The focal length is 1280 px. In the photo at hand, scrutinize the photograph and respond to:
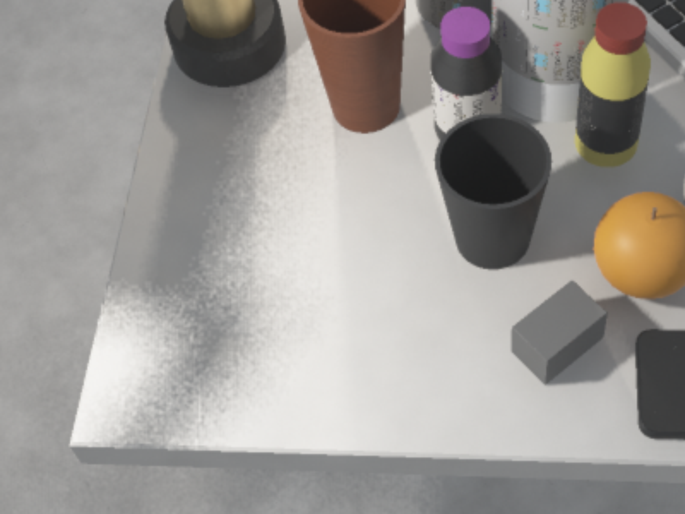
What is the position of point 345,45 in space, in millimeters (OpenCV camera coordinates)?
(2, -127, 774)

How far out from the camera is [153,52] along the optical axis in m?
1.753

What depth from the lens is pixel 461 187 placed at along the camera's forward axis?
0.791 m

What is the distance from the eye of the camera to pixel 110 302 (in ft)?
2.663

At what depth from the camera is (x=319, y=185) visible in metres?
0.843

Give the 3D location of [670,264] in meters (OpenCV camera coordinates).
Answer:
(0.190, 0.005, 0.730)

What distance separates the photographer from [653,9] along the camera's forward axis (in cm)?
87.6

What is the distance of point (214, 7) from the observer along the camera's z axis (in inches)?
33.30

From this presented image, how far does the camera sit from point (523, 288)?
78.8cm

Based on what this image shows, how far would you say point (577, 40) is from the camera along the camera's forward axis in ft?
2.565
